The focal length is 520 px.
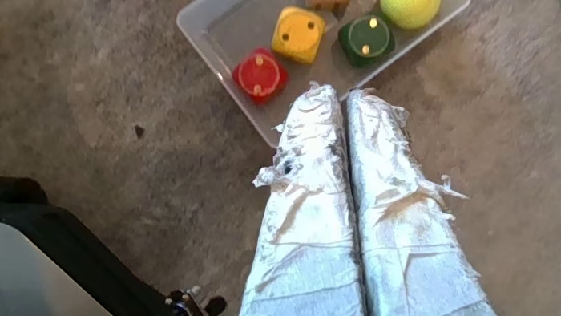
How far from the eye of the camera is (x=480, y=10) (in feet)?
1.977

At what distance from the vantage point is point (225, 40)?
24.16 inches

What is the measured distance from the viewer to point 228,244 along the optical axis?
634 mm

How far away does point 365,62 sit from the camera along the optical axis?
1.868ft

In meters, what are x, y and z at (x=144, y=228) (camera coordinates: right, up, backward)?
(-0.166, -0.085, -0.638)

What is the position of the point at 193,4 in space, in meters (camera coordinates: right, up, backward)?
(-0.092, 0.163, -0.544)

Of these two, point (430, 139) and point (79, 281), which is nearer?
point (79, 281)

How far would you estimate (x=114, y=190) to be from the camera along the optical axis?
0.637 meters

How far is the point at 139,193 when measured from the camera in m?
0.635

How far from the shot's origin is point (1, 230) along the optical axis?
383 mm

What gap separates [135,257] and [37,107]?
219mm

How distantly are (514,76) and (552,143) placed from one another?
94 millimetres

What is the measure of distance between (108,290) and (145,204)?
0.235m

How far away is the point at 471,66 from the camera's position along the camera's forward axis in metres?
0.607

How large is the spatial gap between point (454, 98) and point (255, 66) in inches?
9.53

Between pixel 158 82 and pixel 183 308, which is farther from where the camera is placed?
pixel 158 82

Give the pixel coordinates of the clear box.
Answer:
(219,17)
